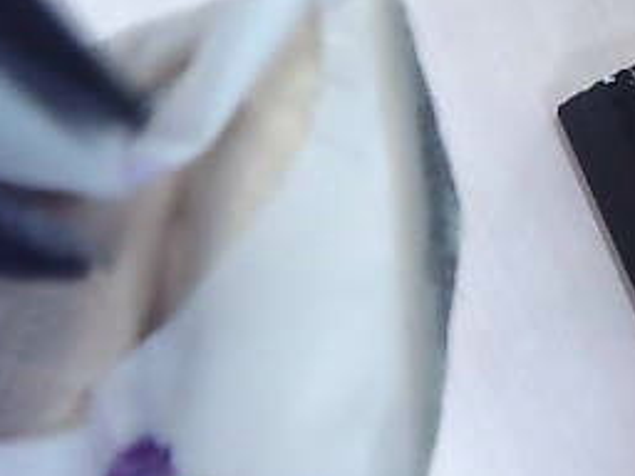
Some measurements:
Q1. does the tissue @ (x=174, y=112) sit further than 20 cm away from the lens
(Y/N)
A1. N

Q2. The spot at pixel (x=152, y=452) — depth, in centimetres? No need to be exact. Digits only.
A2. 8

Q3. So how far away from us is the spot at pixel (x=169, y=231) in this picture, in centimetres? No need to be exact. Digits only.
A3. 8

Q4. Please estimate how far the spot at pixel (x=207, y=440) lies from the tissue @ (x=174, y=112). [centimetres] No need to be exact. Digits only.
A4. 2

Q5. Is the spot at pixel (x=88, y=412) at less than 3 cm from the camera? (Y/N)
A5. N

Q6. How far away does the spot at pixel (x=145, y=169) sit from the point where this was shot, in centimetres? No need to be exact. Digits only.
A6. 8

